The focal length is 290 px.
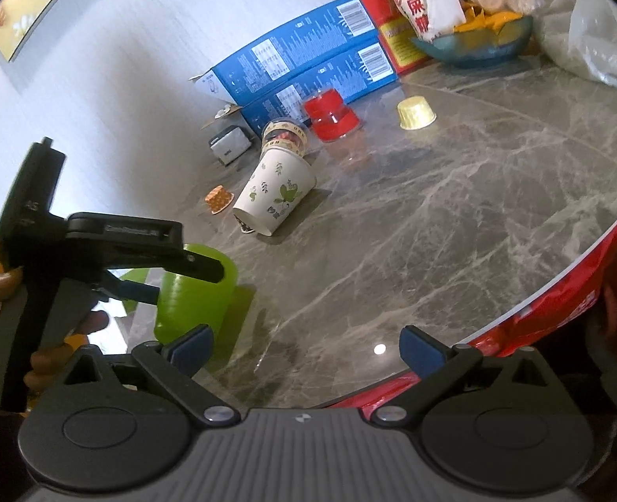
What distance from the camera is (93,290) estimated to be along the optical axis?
180 mm

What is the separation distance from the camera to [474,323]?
5.75 inches

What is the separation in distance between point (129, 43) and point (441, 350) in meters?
0.97

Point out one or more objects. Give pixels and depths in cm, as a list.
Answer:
- bowl [479,50]: 32.2 cm
- plain white wall [113,74]: 60.4 cm

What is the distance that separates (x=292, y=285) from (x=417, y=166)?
0.17 metres

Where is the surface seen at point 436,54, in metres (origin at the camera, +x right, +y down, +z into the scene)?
(0.221, -0.343, 0.389)

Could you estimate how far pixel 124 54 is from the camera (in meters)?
0.58

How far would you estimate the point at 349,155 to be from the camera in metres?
0.37

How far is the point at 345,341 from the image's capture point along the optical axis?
187 millimetres

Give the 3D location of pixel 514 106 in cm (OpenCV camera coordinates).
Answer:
(24.6, -17.6, 25.5)

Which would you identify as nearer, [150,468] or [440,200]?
[150,468]

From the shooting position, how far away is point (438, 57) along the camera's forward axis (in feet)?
1.31

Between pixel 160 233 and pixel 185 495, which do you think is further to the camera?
pixel 160 233

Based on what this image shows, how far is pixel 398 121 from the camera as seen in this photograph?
372 millimetres

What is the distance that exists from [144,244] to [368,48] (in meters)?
0.55

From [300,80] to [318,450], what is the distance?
58.8 centimetres

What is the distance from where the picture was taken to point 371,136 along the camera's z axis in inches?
14.88
